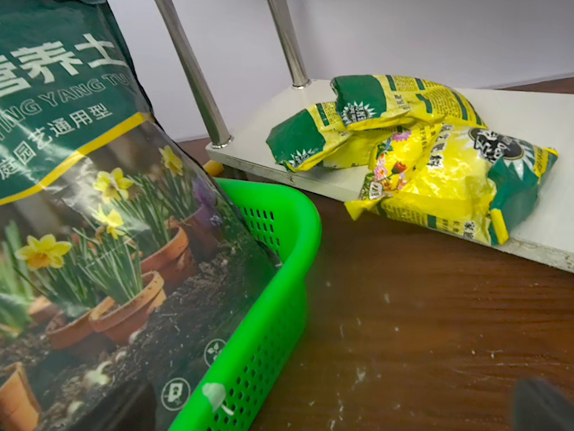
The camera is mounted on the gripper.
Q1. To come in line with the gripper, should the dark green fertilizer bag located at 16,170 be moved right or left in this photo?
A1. right

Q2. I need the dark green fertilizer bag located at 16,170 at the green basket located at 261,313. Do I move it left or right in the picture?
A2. right

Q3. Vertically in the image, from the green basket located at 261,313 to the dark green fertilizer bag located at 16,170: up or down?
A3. up

